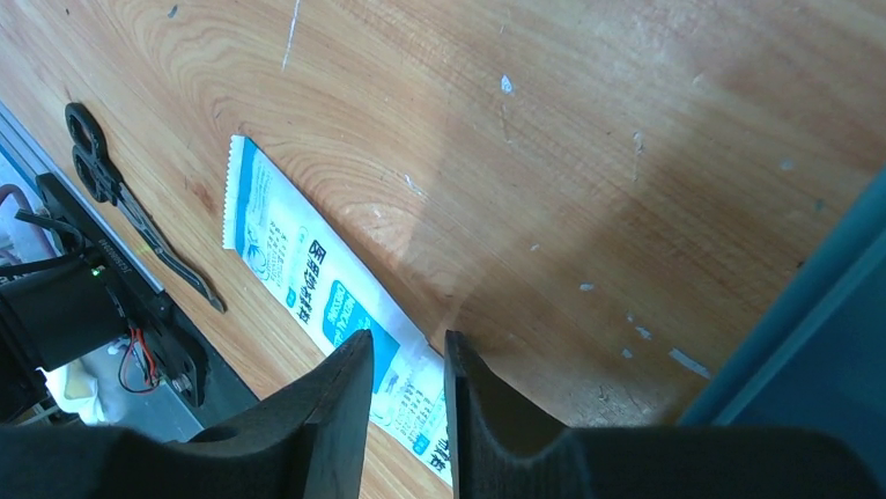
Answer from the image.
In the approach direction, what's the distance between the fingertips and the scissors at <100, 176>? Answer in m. 0.141 meters in the pointing direction.
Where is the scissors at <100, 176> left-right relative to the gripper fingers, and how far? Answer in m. 0.180 meters to the left, more or less.
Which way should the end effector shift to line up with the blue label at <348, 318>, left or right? I'm going with left.
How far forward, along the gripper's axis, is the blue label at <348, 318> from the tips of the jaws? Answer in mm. Something like 17 millimeters.
